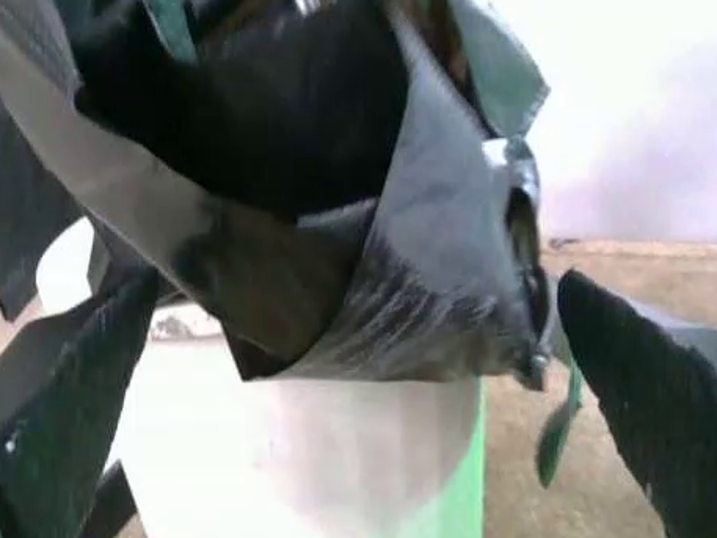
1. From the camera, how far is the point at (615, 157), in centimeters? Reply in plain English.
The point at (615, 157) has a depth from the camera of 77.8 centimeters.
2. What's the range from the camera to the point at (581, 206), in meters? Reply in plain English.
From the viewpoint of this photo, the point at (581, 206) is 0.821 meters away.
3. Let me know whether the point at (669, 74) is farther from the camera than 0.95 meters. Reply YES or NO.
NO
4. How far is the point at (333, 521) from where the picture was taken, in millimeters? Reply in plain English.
The point at (333, 521) lies at roughly 220 millimeters from the camera.
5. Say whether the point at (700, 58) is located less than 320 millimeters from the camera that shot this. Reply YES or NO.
NO
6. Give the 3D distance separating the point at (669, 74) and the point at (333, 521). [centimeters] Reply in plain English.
A string stretched from the point at (669, 74) to the point at (333, 521) would measure 71.2 centimeters.
